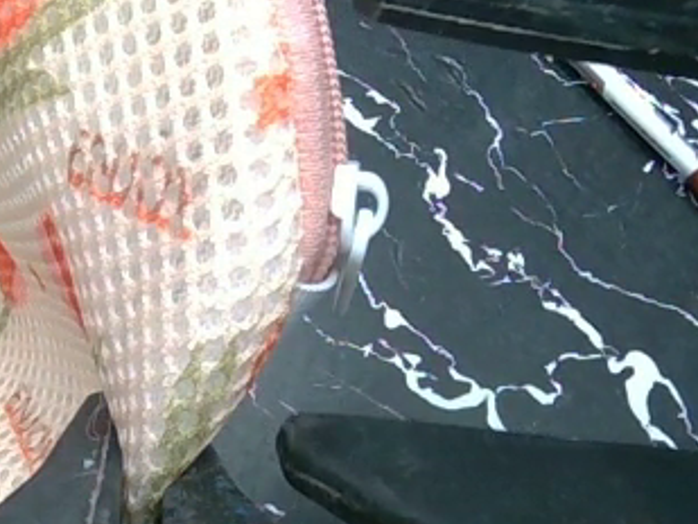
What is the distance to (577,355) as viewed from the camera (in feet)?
1.204

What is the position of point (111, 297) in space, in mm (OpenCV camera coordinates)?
(-26, 4, 106)

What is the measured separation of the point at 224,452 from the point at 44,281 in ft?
0.666

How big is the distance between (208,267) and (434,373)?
255mm

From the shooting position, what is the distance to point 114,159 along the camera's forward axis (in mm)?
104

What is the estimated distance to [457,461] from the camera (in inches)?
5.23

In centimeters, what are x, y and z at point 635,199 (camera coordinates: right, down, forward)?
(10.5, -2.3, 39.7)

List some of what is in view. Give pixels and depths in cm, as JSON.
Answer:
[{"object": "laundry bag", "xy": [55, 95], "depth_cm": 10.7}]

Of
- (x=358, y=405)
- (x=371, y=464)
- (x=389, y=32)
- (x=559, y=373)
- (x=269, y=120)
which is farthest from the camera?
(x=389, y=32)

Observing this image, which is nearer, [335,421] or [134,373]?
[134,373]

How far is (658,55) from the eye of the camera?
0.102 m

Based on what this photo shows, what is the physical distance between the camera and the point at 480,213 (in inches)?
14.82

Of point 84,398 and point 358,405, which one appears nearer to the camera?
point 84,398

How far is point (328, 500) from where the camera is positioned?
12.7 cm

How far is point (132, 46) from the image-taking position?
0.335ft

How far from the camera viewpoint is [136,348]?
0.344 feet

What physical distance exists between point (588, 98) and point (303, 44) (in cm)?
32.1
